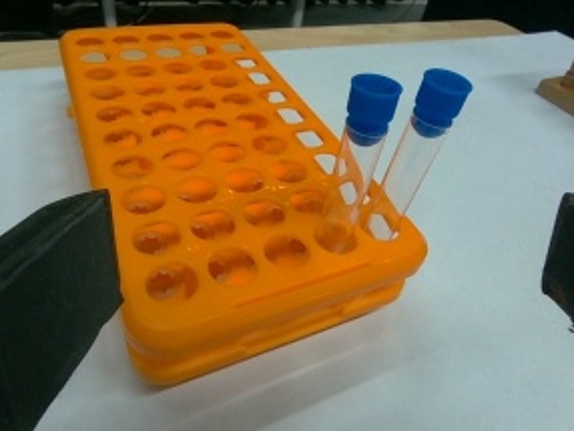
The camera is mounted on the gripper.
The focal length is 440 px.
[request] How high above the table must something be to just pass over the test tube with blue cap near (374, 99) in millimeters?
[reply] Its top is 117 mm up.
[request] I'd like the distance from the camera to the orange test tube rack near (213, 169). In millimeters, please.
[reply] The camera is 203 mm from the orange test tube rack near (213, 169).
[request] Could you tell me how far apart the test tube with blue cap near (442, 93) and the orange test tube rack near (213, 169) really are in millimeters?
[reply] Somewhere around 107 mm.
